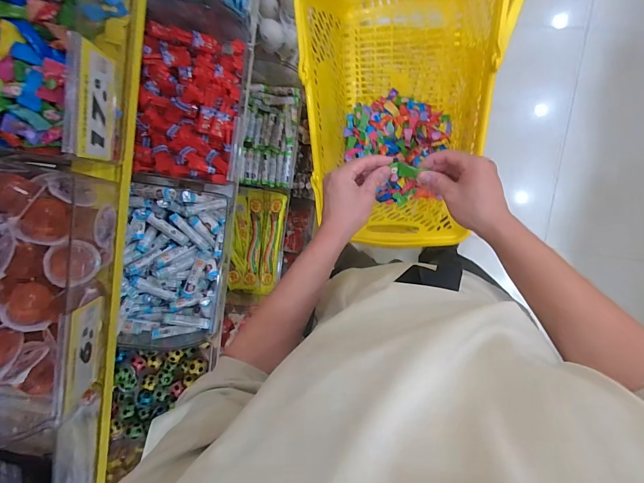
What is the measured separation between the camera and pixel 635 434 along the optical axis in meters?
0.194

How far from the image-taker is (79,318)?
0.358 m

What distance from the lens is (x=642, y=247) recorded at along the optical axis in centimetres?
124.8

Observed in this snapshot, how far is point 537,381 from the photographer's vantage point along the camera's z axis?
24.1 cm

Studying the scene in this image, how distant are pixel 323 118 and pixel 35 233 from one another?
492 millimetres

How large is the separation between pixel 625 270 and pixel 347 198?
1.310 metres

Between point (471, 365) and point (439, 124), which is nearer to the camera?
point (471, 365)

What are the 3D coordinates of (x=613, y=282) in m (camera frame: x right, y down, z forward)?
(1.038, 0.146, 1.271)

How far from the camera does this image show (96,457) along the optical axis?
1.440 feet

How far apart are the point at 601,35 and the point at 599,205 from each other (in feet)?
1.925

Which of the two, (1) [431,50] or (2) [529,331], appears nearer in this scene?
(2) [529,331]

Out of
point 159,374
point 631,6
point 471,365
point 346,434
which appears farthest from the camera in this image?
point 631,6

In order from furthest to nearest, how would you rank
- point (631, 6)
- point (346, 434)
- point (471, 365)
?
point (631, 6)
point (471, 365)
point (346, 434)

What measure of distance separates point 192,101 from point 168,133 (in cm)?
6.4

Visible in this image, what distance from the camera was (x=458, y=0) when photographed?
678mm

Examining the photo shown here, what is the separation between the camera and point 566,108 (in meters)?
1.292

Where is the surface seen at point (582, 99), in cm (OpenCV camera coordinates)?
(92.7, -50.7, 127.0)

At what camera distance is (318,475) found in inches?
7.09

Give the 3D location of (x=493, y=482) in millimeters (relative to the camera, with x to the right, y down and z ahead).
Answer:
(84, 118, 175)

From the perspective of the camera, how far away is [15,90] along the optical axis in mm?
362

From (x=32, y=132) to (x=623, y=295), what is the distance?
165.7cm

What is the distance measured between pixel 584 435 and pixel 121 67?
1.674 ft
